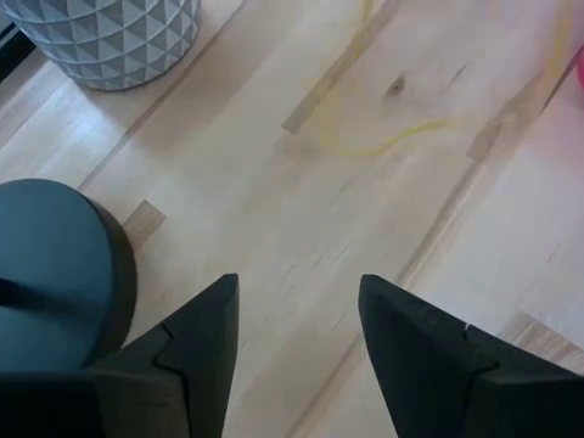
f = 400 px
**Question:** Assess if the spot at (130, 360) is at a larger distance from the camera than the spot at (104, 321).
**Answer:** no

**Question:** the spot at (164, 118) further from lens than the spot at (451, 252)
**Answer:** yes

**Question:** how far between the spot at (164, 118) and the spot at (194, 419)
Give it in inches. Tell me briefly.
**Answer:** They're about 10.1 inches apart.

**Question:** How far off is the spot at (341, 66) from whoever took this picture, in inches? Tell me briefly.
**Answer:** Around 11.1 inches.

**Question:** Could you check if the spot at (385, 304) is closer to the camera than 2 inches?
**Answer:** no

